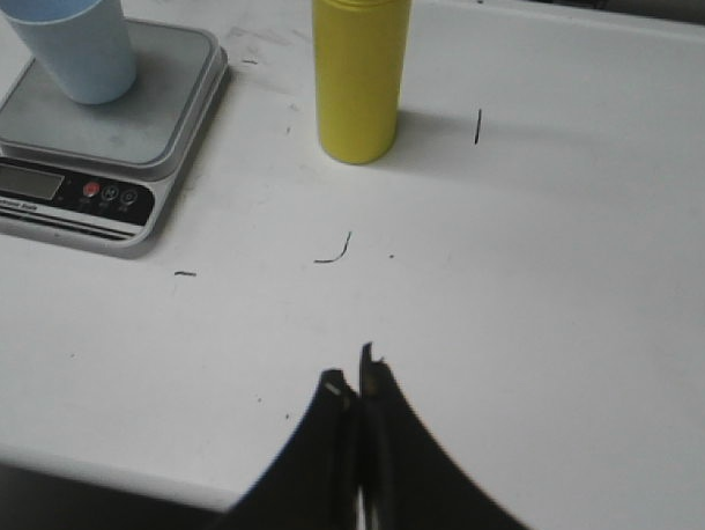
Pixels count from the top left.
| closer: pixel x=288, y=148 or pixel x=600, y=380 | Pixel x=600, y=380 |
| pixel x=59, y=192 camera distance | 40.8 cm |
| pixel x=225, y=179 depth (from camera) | 44.3 cm |
